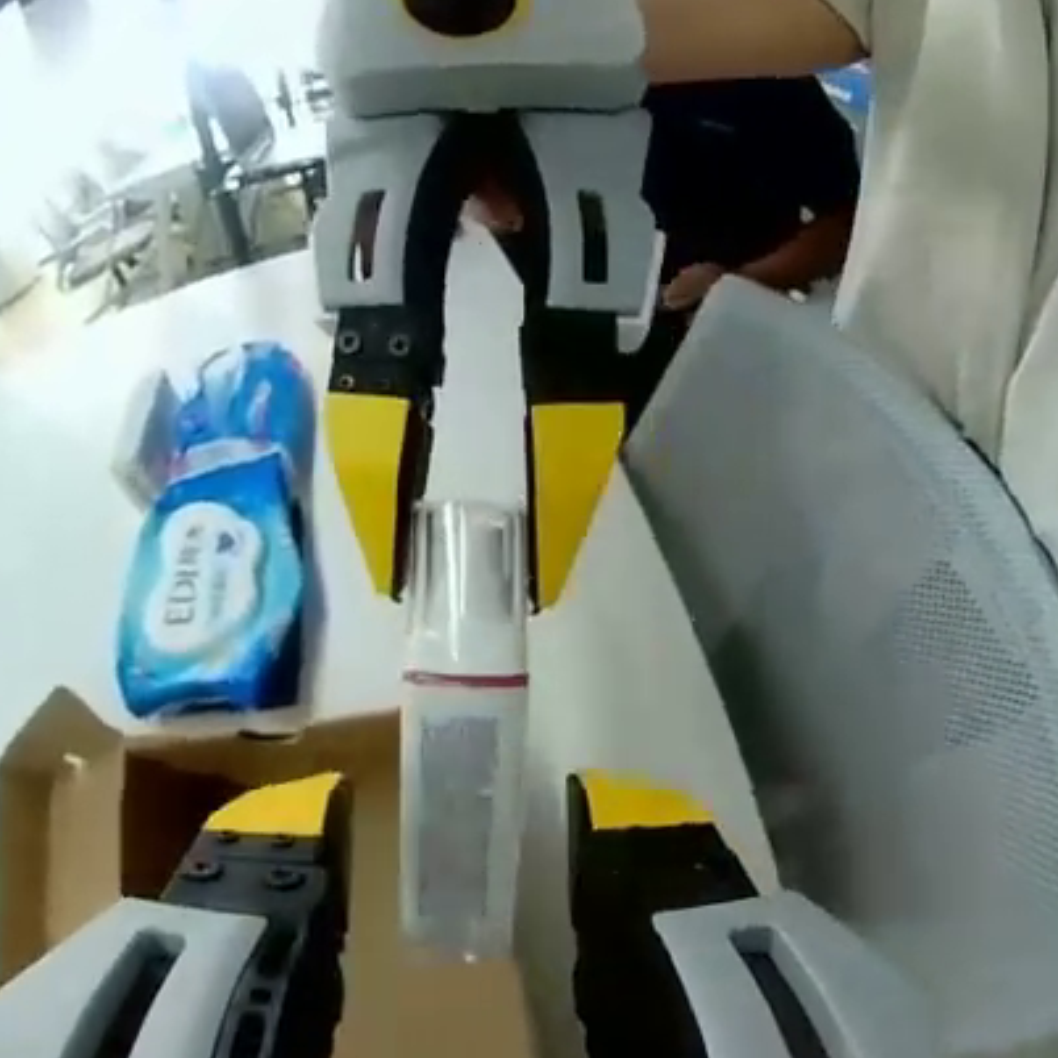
**Question:** Okay, the cardboard box versus the small white tube: which one's closer to the camera?
[A] the cardboard box
[B] the small white tube
**Answer:** B

**Question:** how wide would u say the small white tube is
[A] 10.0 centimeters
[B] 1.4 centimeters
[C] 5.2 centimeters
[D] 2.7 centimeters
**Answer:** D

**Question:** How far does the cardboard box at (x=103, y=811) sit from the small white tube at (x=467, y=588)?
[A] 20.8 centimeters
[B] 9.6 centimeters
[C] 44.8 centimeters
[D] 96.5 centimeters
**Answer:** A

